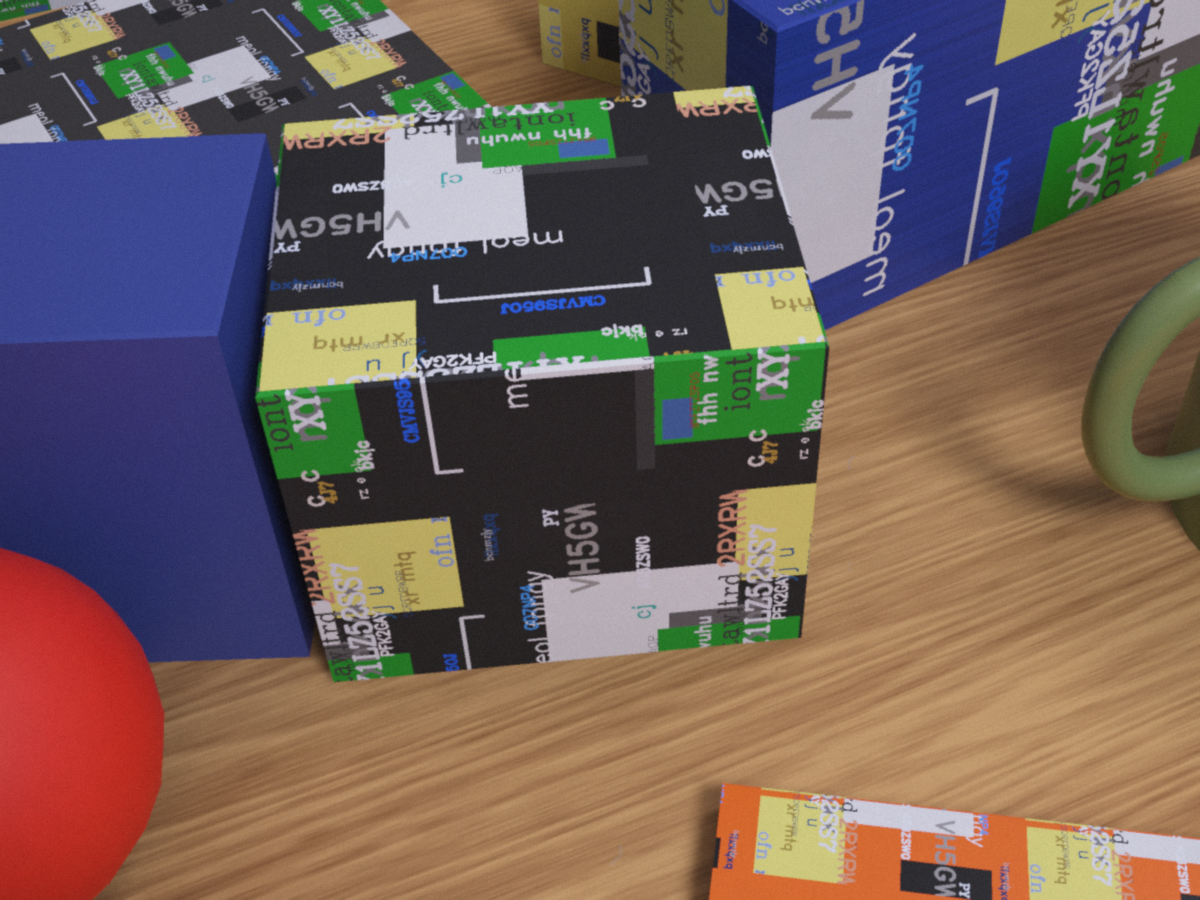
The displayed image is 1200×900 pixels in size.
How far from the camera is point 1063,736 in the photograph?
0.32m

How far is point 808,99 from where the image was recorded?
1.145 ft

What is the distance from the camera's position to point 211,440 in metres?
0.29

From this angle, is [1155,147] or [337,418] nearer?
[337,418]

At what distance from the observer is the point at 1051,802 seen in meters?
0.31

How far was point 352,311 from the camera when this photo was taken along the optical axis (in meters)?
0.28

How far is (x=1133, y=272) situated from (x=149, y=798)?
0.29 meters

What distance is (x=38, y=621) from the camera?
0.873 ft

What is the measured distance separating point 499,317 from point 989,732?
0.445 ft

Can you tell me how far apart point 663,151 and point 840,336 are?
4.23 inches

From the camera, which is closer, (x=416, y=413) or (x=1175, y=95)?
(x=416, y=413)

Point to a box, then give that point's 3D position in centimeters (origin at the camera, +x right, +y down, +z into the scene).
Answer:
[542,382], at (-1.0, -1.2, 27.5)

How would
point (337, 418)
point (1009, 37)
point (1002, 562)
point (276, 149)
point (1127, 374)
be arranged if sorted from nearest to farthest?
point (337, 418) → point (1127, 374) → point (1002, 562) → point (1009, 37) → point (276, 149)

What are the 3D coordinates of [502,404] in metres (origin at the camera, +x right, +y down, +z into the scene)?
(-0.018, -0.008, 0.278)

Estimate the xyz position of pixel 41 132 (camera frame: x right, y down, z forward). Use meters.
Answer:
(-0.157, -0.089, 0.428)

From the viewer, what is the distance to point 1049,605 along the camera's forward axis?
0.34 metres

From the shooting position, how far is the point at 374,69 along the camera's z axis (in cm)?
44.5

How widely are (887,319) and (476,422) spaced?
0.17 m
